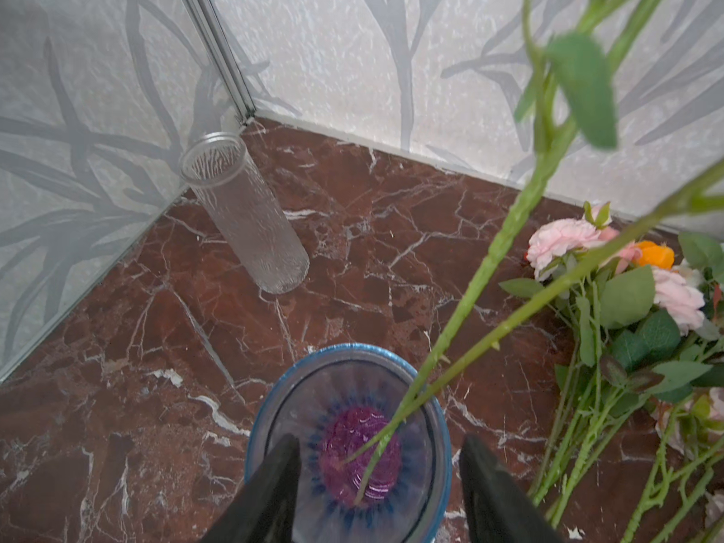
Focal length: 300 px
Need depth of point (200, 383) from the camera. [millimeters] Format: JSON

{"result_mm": 407}

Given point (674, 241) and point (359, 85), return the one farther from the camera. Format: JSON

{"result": "point (359, 85)"}

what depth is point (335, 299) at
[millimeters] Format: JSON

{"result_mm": 439}

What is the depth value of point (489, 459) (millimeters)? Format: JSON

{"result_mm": 77}

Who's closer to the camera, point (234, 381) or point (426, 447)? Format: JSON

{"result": "point (426, 447)"}

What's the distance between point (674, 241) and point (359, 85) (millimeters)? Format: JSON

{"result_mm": 537}

